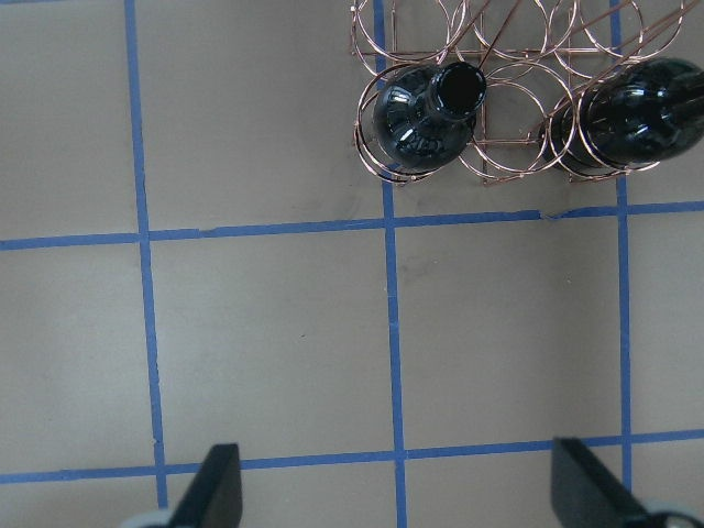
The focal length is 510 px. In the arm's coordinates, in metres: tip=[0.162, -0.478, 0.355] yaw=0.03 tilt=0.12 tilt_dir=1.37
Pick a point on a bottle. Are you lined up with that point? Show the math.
Bottle: at (424, 140)
Going straight down, the gripper lands at: (358, 323)
Offset right in the image ~ 0.042 m
Offset up in the image ~ 0.140 m
Image right, in the arm's axes = (cos(yaw), sin(yaw)) = (cos(0.03), sin(0.03)) = (1.000, 0.030)
Image up, in the arm's axes = (-sin(yaw), cos(yaw)) = (-0.030, 1.000)
Move = offset right * image right + offset up * image up = 0.042 * (1.000, 0.030) + 0.140 * (-0.030, 1.000) = (0.038, 0.141) m
Target = tip + move = (0.162, -0.478) + (0.038, 0.141) = (0.200, -0.337) m
Length of the move = sqrt(0.038**2 + 0.141**2) = 0.146 m
Lined up (within 0.02 m)? 0.146 >= 0.02, so no
